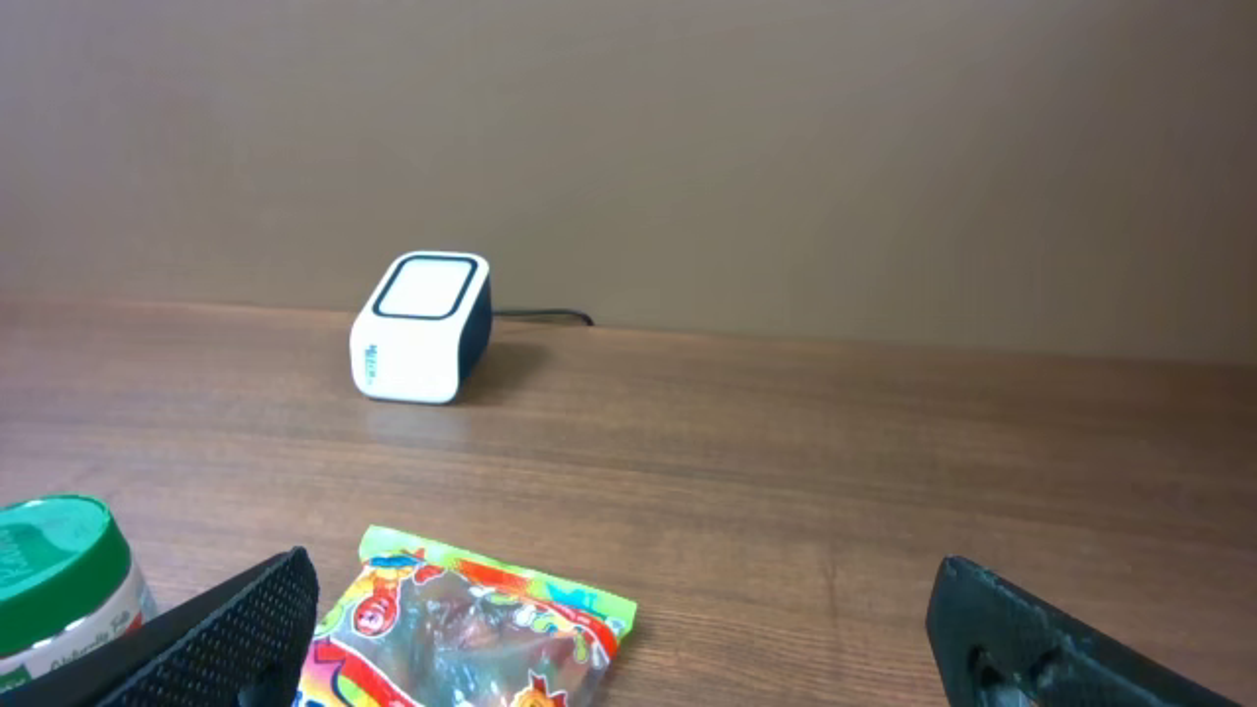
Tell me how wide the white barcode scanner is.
108 millimetres
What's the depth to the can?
237 millimetres
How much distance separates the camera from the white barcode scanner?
493 millimetres
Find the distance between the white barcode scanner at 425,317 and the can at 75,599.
287 millimetres
